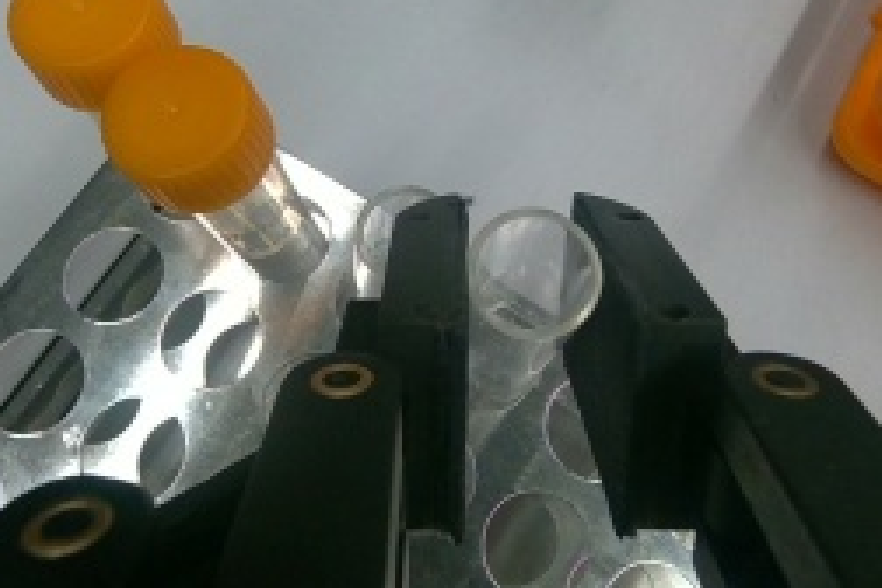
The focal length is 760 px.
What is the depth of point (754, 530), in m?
0.064
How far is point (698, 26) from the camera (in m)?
0.257
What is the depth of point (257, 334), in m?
0.143
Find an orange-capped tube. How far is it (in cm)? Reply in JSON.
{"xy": [187, 120], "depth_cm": 9.8}
